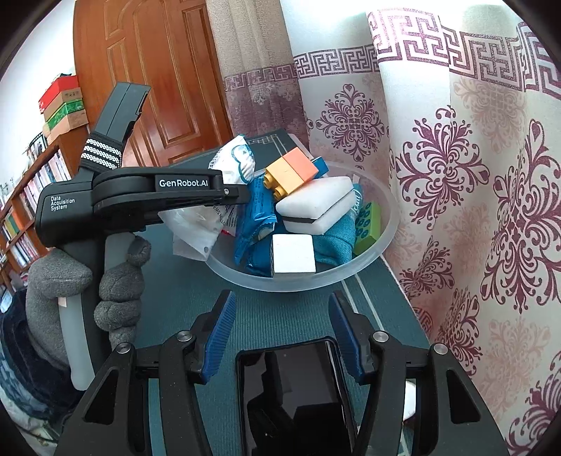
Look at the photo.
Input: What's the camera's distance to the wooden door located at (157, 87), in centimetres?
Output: 68.7 centimetres
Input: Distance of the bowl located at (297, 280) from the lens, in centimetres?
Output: 15.7 centimetres
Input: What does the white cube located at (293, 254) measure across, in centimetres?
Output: 3.1 centimetres
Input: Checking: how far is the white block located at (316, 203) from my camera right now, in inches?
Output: 6.6 inches
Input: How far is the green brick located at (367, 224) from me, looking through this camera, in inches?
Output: 7.8 inches
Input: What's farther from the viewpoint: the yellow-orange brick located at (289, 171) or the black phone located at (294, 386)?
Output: the yellow-orange brick
